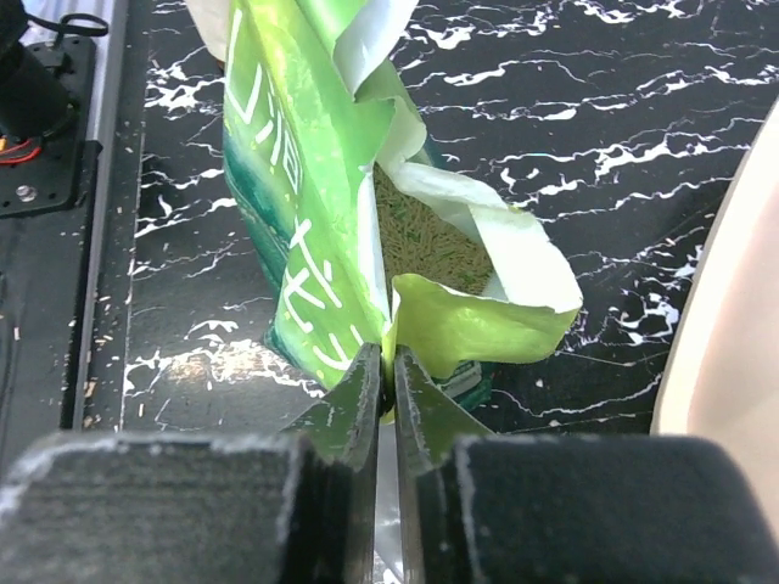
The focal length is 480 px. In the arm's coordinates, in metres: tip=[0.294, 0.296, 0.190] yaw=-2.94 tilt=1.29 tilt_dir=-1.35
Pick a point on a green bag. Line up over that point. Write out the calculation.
Green bag: pixel (380, 262)
Going straight down, the gripper lands at: (388, 359)
Gap right in the picture ≈ 0.000 m
Gap up in the picture ≈ 0.019 m
Picture right, in the arm's axes = (cos(yaw), sin(yaw)) = (cos(-2.94), sin(-2.94)) = (-0.980, -0.200)
Picture up, in the arm's axes = (-sin(yaw), cos(yaw)) = (0.200, -0.980)
Move = gap right * picture right + gap up * picture up = 0.000 * (-0.980, -0.200) + 0.019 * (0.200, -0.980) = (0.004, -0.019) m
New position = tip + move = (0.294, 0.296) + (0.004, -0.019) = (0.298, 0.277) m
Distance to move = sqrt(0.004^2 + (-0.019)^2) = 0.019 m
Already lined up (within 0.02 m)? 0.019 < 0.02, so yes
